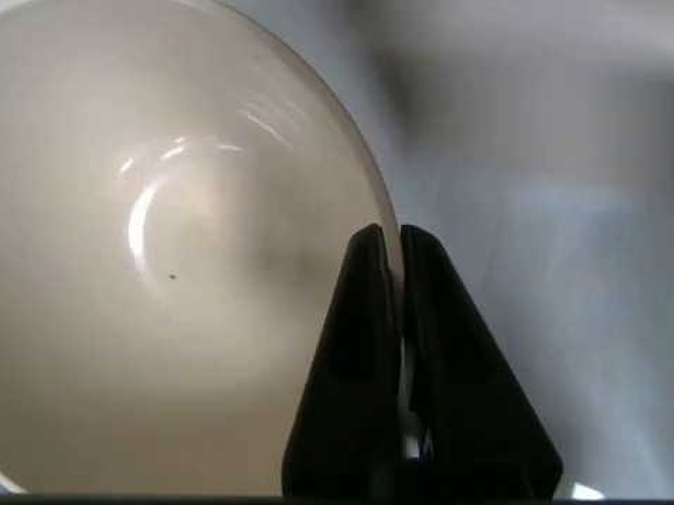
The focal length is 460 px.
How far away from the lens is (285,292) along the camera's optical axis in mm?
165

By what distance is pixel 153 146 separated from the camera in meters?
0.167

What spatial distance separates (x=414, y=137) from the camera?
1.808 feet

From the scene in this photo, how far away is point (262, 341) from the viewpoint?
16.9 centimetres

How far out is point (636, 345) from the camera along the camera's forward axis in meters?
0.564

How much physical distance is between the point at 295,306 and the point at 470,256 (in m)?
0.514

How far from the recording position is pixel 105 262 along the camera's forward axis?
0.175m

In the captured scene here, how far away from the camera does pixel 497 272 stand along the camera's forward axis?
624 millimetres

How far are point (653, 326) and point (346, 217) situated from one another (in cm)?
58.1

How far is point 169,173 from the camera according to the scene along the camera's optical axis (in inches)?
6.77

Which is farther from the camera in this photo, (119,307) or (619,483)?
(619,483)

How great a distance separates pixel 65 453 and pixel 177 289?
63mm

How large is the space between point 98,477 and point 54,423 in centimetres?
2.4

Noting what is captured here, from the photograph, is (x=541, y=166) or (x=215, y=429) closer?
(x=215, y=429)

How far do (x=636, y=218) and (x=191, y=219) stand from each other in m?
0.597

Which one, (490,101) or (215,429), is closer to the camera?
(215,429)

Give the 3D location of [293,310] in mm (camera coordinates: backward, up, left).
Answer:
(-164, -20, 15)

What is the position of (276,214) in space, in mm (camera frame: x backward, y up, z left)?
(-164, 13, 21)

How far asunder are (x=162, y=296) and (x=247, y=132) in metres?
0.070

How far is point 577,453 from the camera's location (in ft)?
1.903

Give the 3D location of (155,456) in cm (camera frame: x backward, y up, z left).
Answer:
(-15.9, -6.9, 6.1)
